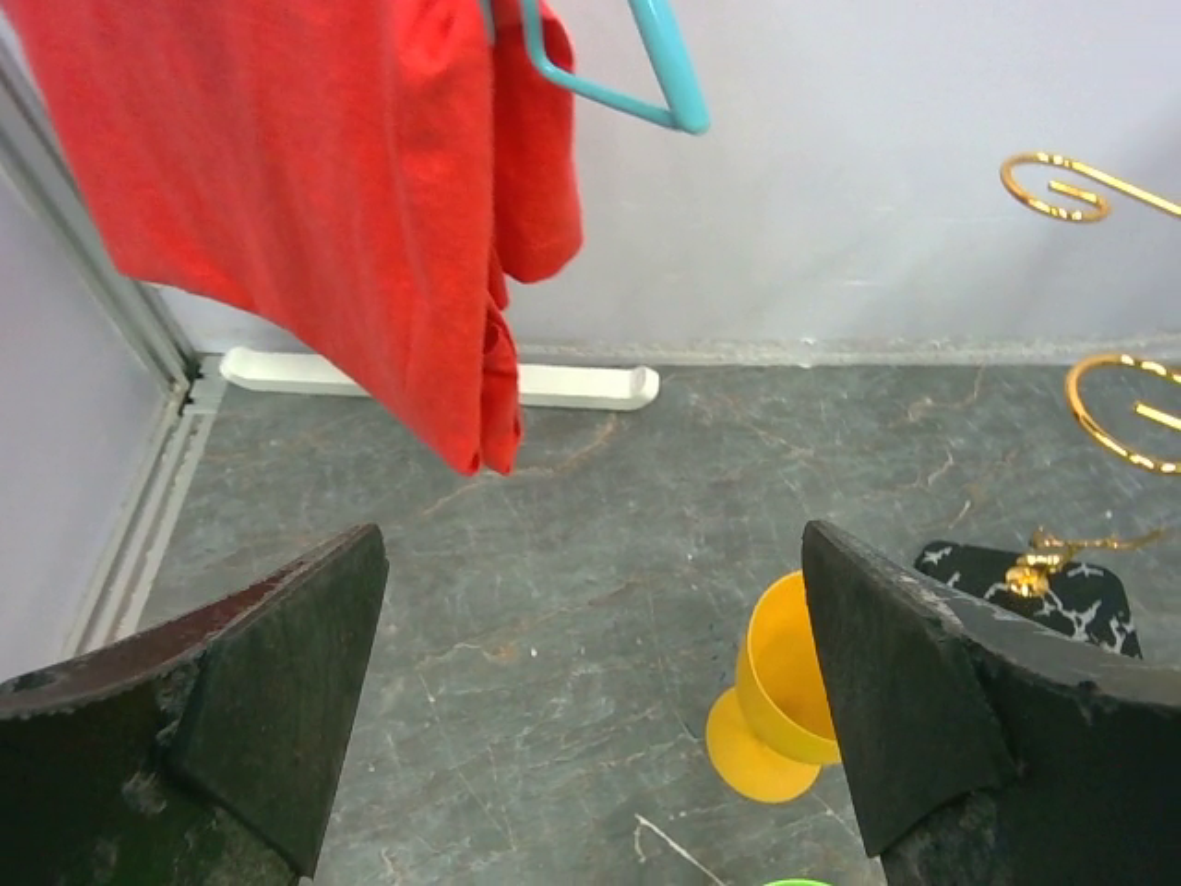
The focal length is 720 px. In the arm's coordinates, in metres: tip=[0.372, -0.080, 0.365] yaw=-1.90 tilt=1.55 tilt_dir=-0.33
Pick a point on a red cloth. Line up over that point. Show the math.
Red cloth: pixel (334, 167)
Where the gripper would land: (590, 843)
Gap right in the image ≈ -0.098 m
Gap up in the image ≈ 0.178 m
Image right, in the arm's axes = (cos(yaw), sin(yaw)) = (cos(-1.90), sin(-1.90)) = (-0.323, -0.946)
Image up, in the arm's axes = (-sin(yaw), cos(yaw)) = (0.946, -0.323)
Move = gap right × image right + gap up × image up = -0.098 × (-0.323, -0.946) + 0.178 × (0.946, -0.323) = (0.200, 0.035) m
New position = tip + move = (0.372, -0.080) + (0.200, 0.035) = (0.572, -0.045) m
Distance to move = √(0.200² + 0.035²) = 0.203 m
Lined up before moving (within 0.02 m)? 0.203 ≥ 0.02, so no
